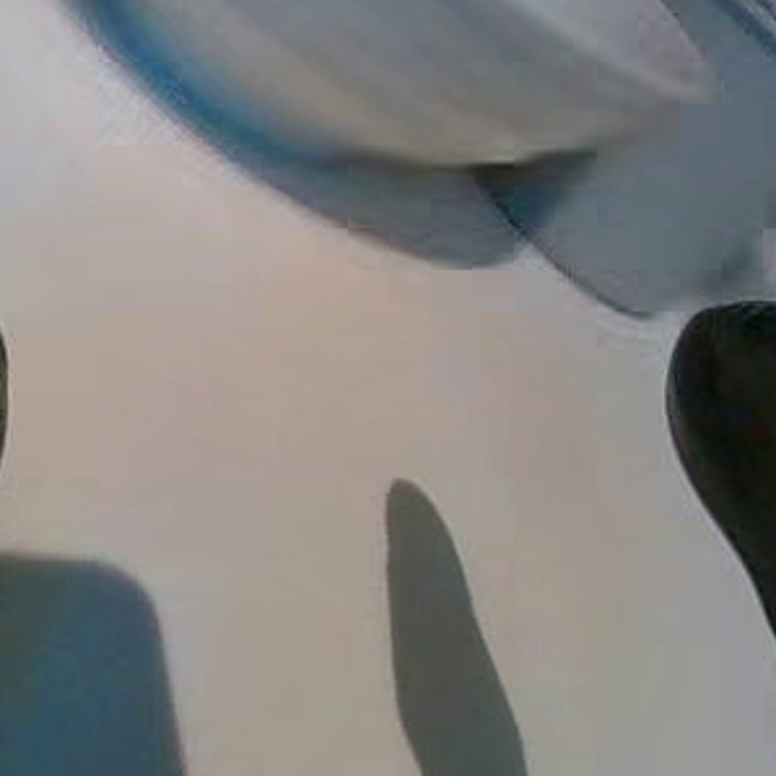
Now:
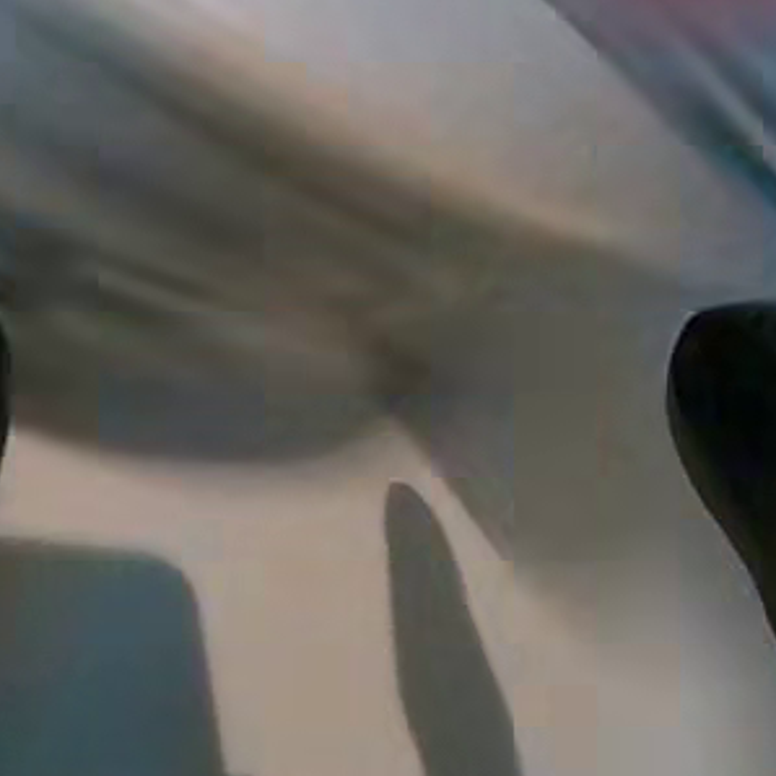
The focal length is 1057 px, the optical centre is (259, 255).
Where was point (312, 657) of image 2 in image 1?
[430, 272]
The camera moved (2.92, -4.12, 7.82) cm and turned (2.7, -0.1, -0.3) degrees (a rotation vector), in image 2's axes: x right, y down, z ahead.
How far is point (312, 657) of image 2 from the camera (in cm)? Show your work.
Match in image 1: (430, 272)
Lens distortion: small
With the camera's turn undone = (430, 272) rotated by (-2.7, 0.1, 0.3) degrees = (432, 323)
Shift in y = 323 - 657 = -334 px
Pixels from centre = 323 - 255 = 68 px
Depth = (focal length * move down - pixels from centre * move ahead) / shift = (1057 * (-4.12) - 68 * 7.82) / (-334) = (-4354.84 - 531.76) / (-334) = -4886.6 / (-334) = 14.6 cm
